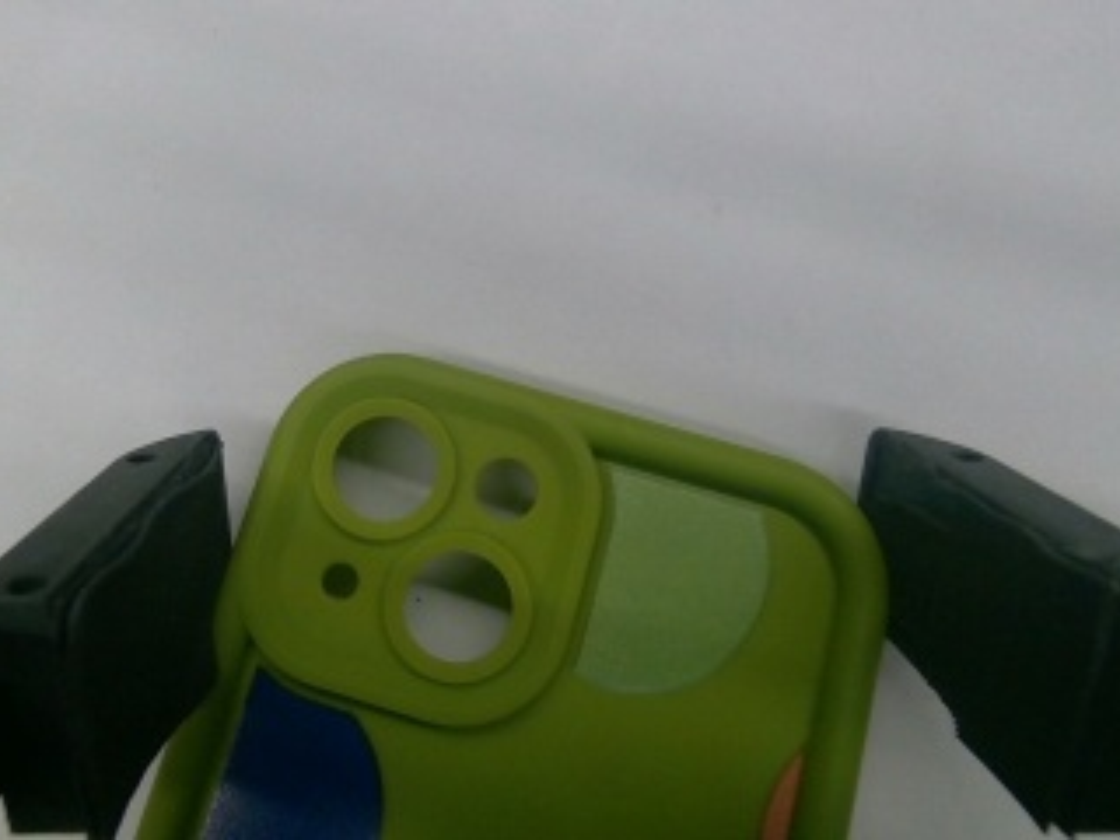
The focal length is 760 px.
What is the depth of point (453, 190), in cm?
11.1
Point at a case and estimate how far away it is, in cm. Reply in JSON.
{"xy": [708, 593], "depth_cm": 8.0}
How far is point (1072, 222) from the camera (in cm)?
10.9
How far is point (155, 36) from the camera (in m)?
0.12
